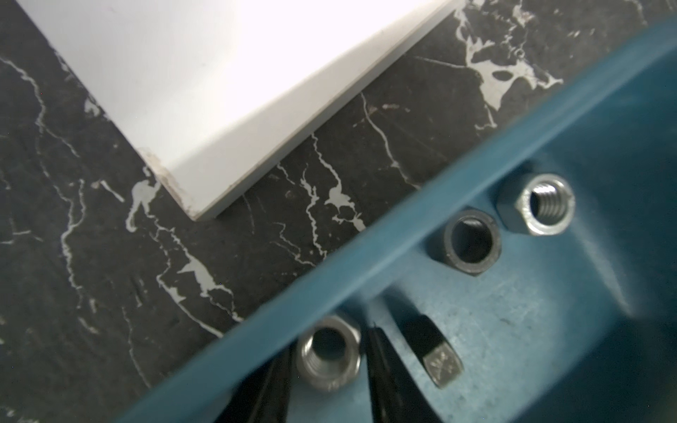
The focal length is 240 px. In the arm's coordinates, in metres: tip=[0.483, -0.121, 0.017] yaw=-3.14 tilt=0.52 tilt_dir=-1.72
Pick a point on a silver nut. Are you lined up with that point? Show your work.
Silver nut: pixel (328, 353)
Where the gripper would land: (331, 335)
Offset right in the picture ≈ -0.001 m
Offset up in the picture ≈ -0.007 m
Picture right, in the arm's axes = (cos(yaw), sin(yaw)) = (cos(-3.14), sin(-3.14)) = (-1.000, -0.002)
Picture up, in the arm's axes = (-sin(yaw), cos(yaw)) = (0.002, -1.000)
Move = offset right × picture right + offset up × picture up = -0.001 × (-1.000, -0.002) + (-0.007) × (0.002, -1.000) = (0.001, 0.007) m
New position = tip + move = (0.483, -0.121) + (0.001, 0.007) = (0.484, -0.114) m
Length of the move = √(0.001² + 0.007²) = 0.007 m
Lined up (within 0.02 m)? 0.007 < 0.02, so yes
